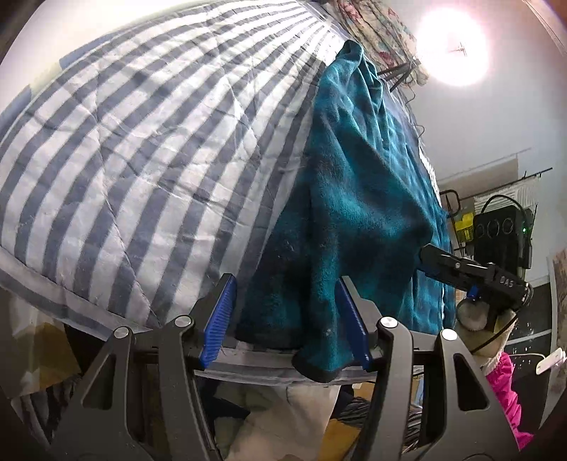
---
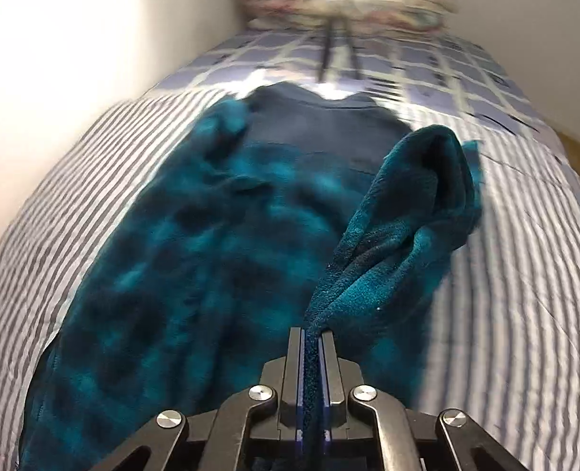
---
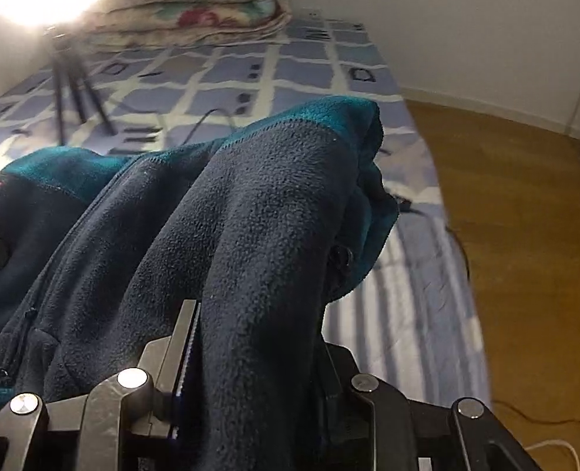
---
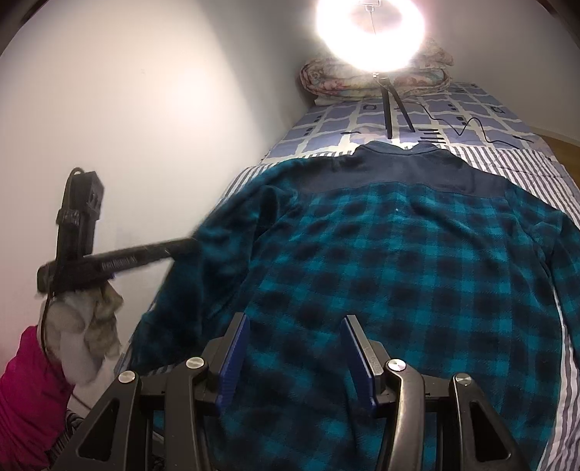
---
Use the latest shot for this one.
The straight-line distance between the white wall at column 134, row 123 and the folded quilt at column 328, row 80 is 0.97 m.
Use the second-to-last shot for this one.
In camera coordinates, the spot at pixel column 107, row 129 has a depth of 0.52 m.
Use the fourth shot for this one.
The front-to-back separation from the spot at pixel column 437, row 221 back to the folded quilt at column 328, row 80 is 0.69 m.
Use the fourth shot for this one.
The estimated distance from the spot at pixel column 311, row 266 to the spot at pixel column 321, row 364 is 0.16 m.
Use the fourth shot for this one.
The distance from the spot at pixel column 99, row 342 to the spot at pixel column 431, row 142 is 0.81 m.
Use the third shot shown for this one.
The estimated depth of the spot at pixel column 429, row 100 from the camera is 1.48 m.
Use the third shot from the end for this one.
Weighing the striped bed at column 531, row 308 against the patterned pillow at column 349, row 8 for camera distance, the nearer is the striped bed.
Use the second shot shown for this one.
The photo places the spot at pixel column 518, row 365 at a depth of 0.18 m.
